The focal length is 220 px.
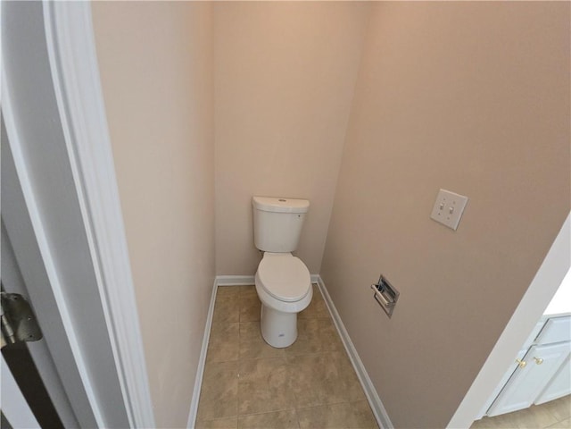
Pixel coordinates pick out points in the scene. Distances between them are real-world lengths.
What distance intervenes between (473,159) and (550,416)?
168 centimetres

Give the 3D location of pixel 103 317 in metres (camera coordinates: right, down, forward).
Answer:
(-0.31, 0.18, 0.38)

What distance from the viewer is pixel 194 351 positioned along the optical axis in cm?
108

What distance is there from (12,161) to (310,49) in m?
1.55

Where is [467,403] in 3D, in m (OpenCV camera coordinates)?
(0.61, 0.63, 0.74)

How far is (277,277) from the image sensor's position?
1386 mm

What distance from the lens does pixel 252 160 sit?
62.1 inches

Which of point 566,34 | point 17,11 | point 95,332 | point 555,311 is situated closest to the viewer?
point 17,11

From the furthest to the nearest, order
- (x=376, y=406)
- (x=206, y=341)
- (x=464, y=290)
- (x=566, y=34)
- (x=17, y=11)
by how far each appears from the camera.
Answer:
(x=206, y=341), (x=376, y=406), (x=464, y=290), (x=566, y=34), (x=17, y=11)

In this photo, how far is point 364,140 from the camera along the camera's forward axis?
1.36 meters

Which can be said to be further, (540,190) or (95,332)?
(540,190)

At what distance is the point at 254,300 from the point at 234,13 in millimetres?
1920

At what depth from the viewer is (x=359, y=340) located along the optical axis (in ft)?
4.35

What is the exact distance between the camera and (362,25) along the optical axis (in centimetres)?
138

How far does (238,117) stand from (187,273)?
1.05 metres

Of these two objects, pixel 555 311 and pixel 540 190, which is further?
pixel 555 311

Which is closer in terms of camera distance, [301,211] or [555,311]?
[555,311]

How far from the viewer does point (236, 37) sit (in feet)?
4.29

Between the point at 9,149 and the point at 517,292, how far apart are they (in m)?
1.06

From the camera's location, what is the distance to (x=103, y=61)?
0.34 metres

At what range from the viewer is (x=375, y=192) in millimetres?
1235

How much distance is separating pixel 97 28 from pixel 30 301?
1.40ft

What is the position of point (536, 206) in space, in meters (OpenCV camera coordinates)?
(0.64, -0.02, 0.57)
